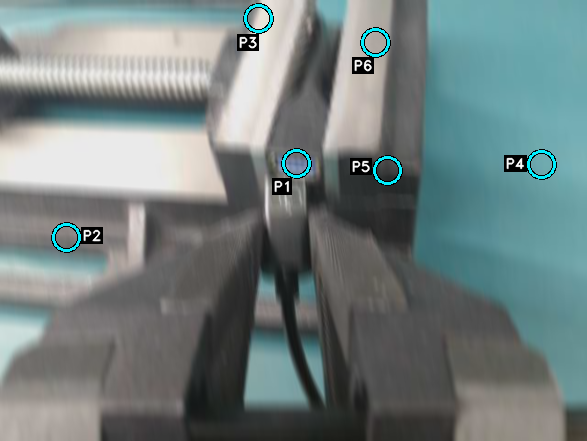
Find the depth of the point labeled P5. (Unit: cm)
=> The camera is 19.2 centimetres from the point labeled P5.
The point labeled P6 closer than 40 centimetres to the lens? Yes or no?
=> Yes.
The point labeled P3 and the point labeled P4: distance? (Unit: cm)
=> Just about 13.5 centimetres.
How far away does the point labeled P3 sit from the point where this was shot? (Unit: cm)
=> The depth is 23.7 centimetres.
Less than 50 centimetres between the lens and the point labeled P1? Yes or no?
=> Yes.
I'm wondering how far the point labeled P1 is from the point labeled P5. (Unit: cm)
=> My estimate is 2.9 centimetres.
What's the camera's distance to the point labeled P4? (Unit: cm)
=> About 25.7 centimetres from the camera.
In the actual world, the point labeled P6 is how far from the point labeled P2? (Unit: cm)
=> It's about 14.3 centimetres.
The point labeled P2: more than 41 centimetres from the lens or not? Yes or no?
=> No.
